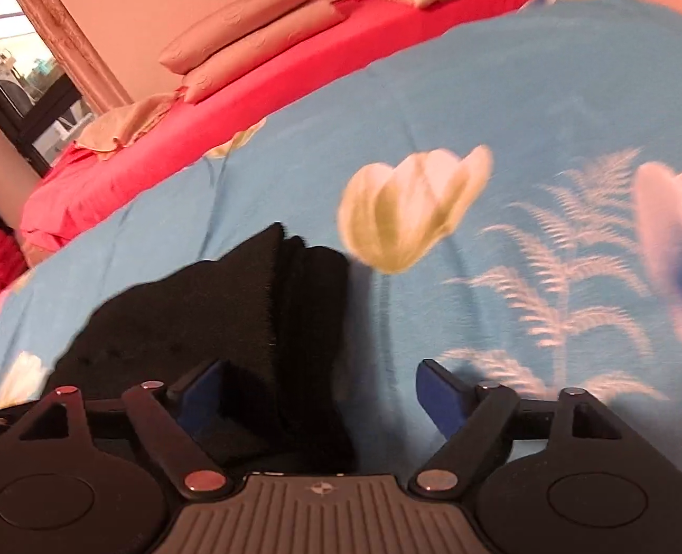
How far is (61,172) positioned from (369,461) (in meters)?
1.525

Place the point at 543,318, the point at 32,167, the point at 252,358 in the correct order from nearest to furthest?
1. the point at 252,358
2. the point at 543,318
3. the point at 32,167

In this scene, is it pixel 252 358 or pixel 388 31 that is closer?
pixel 252 358

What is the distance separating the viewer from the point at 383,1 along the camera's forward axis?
93.6cm

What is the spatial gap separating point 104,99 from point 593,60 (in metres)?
1.837

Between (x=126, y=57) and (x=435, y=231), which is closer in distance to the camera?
(x=435, y=231)

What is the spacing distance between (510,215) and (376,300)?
9.6 cm

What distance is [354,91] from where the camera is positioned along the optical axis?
454 millimetres

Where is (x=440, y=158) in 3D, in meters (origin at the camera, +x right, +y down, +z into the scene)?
(0.078, -0.091, 0.289)

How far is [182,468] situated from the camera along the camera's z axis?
58mm

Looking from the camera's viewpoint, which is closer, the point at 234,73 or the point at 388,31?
the point at 388,31

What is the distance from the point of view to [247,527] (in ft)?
0.152

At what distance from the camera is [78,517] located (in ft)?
0.128

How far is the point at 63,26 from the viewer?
112.1 centimetres

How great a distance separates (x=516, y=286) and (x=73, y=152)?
1.593m

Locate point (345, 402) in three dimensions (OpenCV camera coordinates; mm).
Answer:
(3, 63, 191)

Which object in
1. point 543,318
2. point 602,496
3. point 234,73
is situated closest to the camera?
point 602,496

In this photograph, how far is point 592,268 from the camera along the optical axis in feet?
0.569

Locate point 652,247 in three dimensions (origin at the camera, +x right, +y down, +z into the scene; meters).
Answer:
(0.166, -0.014, 0.160)

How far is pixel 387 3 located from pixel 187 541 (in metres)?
1.177

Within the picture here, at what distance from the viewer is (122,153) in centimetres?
107.7

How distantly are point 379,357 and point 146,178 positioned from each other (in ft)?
3.321

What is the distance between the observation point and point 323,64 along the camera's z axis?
850mm
